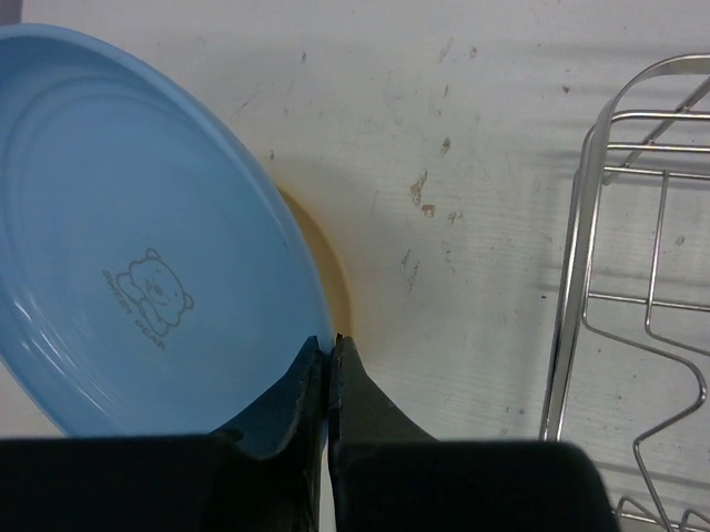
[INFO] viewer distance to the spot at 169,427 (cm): 18.8
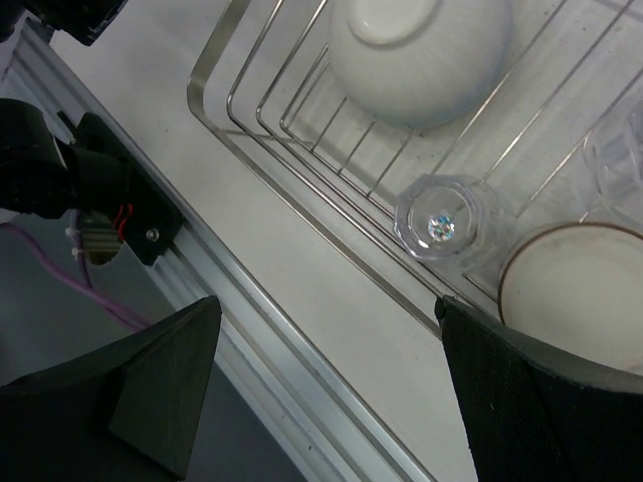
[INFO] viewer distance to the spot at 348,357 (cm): 32.4
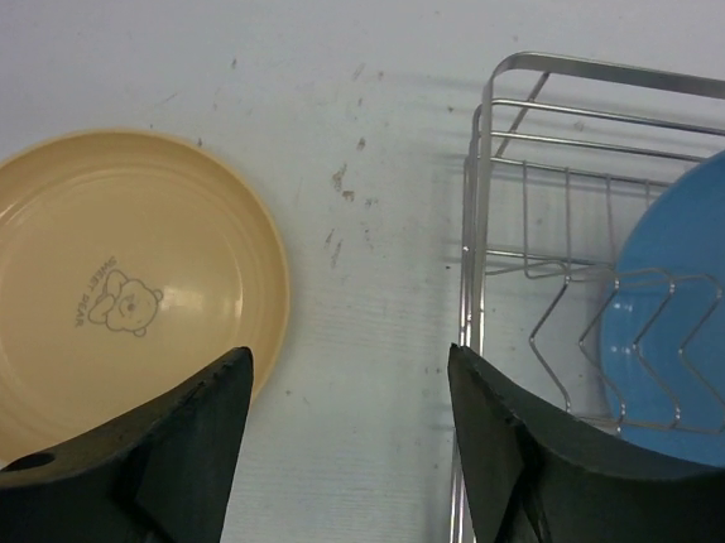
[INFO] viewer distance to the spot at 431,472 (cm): 30.3
